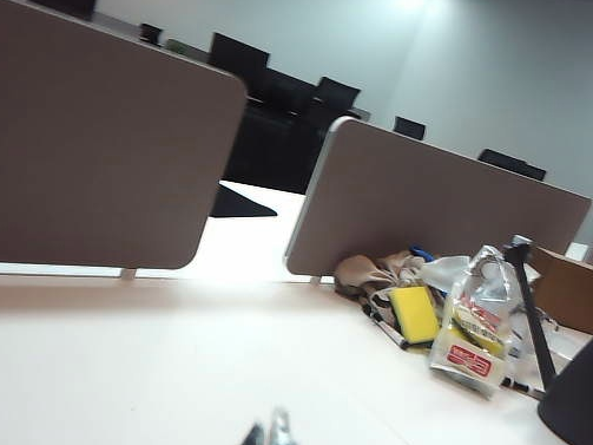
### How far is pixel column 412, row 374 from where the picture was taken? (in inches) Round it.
33 in

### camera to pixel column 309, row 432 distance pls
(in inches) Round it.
24 in

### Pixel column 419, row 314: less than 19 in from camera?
no

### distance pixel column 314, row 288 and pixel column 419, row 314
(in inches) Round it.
8 in

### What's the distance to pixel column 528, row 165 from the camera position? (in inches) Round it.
119 in

